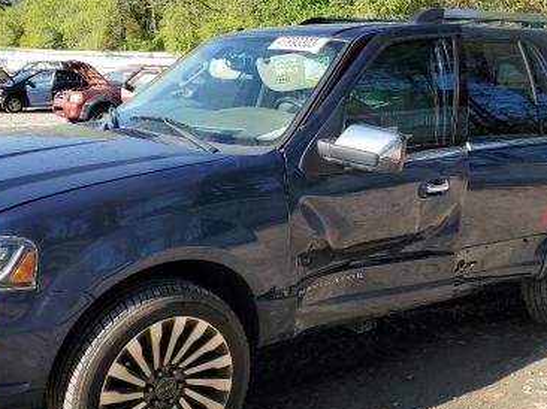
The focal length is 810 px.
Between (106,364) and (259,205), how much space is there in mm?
936

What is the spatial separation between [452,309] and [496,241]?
51.8 inches

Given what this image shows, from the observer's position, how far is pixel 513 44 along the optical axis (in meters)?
4.85

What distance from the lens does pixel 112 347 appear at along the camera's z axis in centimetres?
308

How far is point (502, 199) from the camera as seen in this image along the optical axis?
15.0 ft

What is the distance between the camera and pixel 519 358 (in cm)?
494

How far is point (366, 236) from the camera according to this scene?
12.8 feet

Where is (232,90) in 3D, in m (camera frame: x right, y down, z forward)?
(-0.22, -0.60, 4.30)

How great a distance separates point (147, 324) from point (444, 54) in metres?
2.29

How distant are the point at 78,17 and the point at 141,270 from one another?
56.5 meters

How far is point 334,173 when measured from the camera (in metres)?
3.74

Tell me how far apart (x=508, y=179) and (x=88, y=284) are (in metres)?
2.58

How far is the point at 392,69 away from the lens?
13.7 feet

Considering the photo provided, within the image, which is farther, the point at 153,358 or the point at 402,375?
the point at 402,375

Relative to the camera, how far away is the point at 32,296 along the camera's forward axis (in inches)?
114

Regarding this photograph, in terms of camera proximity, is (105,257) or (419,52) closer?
(105,257)

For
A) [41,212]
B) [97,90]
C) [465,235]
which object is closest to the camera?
[41,212]

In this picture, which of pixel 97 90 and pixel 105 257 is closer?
pixel 105 257

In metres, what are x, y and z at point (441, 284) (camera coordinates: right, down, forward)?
(0.90, 0.43, 4.35)

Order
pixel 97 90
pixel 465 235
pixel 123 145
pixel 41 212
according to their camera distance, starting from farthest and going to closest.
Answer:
pixel 97 90 → pixel 465 235 → pixel 123 145 → pixel 41 212

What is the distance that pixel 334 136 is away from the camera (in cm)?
379

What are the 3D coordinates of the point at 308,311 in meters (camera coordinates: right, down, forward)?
(0.16, 0.50, 3.76)

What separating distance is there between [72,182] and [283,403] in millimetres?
1733
